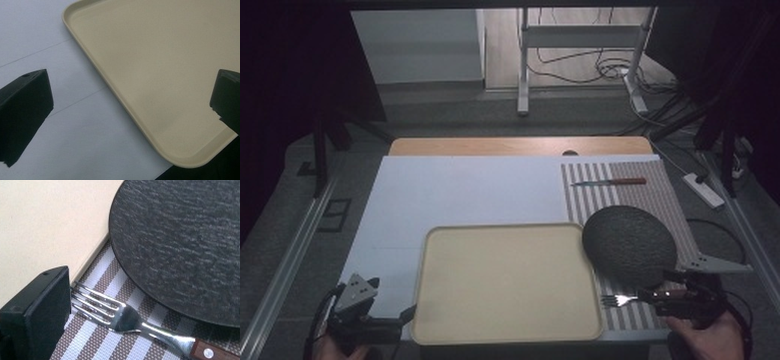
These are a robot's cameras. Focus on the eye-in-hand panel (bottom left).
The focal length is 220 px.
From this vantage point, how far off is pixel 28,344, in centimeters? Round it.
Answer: 7 centimeters, roughly.
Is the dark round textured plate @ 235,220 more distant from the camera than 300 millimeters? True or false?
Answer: False
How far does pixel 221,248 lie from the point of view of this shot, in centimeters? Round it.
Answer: Close to 18 centimeters.
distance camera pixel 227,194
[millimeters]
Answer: The camera is 201 millimeters from pixel 227,194.
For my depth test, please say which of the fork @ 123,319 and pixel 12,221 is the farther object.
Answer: That would be pixel 12,221.
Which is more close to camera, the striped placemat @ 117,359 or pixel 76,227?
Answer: The striped placemat @ 117,359, by the look of it.
